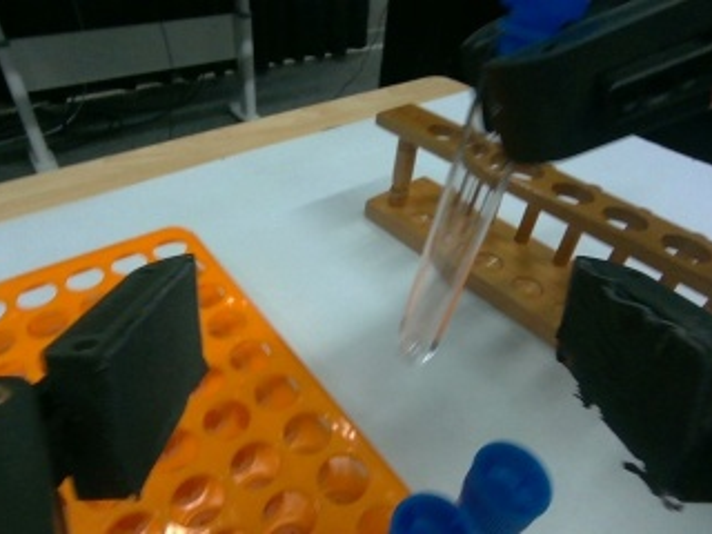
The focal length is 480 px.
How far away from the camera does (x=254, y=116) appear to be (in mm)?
1906

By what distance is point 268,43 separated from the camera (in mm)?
2294

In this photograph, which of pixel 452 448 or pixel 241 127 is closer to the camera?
pixel 452 448

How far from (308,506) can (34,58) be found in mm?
1704

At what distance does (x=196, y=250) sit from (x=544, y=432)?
0.206 metres

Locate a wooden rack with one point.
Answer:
(577, 239)

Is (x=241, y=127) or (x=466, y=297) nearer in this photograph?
(x=466, y=297)

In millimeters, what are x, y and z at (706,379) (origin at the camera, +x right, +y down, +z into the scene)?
(44, 14, 63)

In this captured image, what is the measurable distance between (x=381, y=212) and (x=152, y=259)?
0.174 meters

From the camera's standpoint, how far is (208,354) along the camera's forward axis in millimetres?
208

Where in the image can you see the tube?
[448,261]

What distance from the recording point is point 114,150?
1.690 meters

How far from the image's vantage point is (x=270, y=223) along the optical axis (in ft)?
1.204

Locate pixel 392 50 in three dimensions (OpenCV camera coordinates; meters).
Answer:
(0.116, -0.693, 1.547)

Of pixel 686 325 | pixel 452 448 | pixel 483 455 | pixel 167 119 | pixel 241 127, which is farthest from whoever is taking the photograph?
pixel 167 119

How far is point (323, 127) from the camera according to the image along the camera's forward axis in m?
0.546

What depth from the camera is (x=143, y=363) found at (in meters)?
0.071

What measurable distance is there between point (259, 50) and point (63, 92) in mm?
887

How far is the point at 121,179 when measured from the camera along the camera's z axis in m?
0.434
